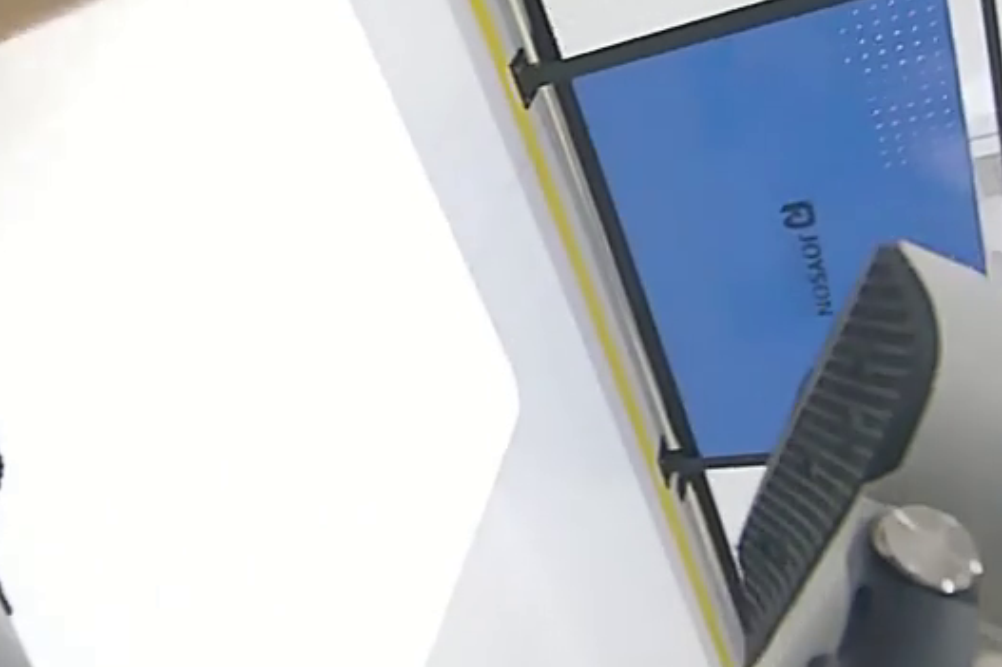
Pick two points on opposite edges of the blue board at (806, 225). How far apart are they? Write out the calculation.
True span ≈ 95.8 cm
Edges: (640, 273), (973, 179)
Span in pixels = sqrt((973 - 640)^2 + (273 - 179)^2) = 346 px
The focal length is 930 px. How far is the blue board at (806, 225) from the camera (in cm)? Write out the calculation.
Depth = focal length * true span / span in pixels = 930 * 95.8 / 346 = 257.5 cm
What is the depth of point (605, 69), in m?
2.571
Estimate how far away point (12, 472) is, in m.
0.323
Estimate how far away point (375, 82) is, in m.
0.578
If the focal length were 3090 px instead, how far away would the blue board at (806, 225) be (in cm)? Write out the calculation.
Depth = focal length * true span / span in pixels = 3090 * 95.8 / 346 = 855.6 cm
